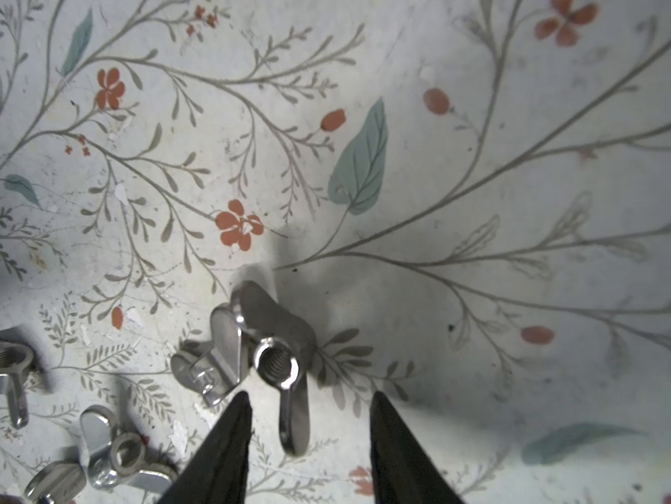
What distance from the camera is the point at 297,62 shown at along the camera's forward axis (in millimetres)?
90

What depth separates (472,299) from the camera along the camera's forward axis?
9.2cm

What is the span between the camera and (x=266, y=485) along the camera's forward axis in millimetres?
124

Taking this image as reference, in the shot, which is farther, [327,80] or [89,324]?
[89,324]

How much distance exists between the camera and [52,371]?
14.3 cm

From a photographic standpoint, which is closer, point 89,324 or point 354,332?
point 354,332

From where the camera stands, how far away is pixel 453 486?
0.105 metres

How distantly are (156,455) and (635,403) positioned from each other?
0.619 feet

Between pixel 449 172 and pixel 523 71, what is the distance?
2.9 centimetres

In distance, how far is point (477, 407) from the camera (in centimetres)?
9.8

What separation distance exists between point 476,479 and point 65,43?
22.2cm

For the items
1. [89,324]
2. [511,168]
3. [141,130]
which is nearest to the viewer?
[511,168]

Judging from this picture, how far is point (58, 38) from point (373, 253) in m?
0.154

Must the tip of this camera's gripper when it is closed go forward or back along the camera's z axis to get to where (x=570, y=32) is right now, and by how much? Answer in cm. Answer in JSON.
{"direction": "back", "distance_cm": 1.9}

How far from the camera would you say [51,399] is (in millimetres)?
147

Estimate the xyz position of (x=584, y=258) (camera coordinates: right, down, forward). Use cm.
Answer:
(6.8, 0.1, 8.5)

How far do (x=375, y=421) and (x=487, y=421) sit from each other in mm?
38

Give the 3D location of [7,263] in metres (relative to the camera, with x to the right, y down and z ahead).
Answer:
(-0.177, 0.006, 0.136)

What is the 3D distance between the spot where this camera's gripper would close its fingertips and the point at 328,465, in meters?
0.038

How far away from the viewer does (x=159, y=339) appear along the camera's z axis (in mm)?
123

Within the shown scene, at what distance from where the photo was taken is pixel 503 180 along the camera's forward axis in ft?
0.279

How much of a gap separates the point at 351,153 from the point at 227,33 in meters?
0.058

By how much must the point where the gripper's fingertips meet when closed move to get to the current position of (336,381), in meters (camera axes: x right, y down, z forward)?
(0.010, -0.003, 0.013)

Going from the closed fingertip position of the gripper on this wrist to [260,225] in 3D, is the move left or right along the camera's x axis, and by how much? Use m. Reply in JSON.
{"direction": "left", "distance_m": 0.019}

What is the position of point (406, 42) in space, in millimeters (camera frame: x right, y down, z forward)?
(20, -57, 83)

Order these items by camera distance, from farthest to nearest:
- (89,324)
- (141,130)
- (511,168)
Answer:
(89,324)
(141,130)
(511,168)
